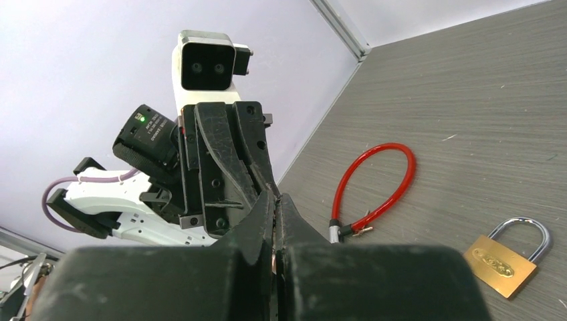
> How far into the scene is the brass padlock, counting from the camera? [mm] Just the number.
342
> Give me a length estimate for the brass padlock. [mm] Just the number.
100
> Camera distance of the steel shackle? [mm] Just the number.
371
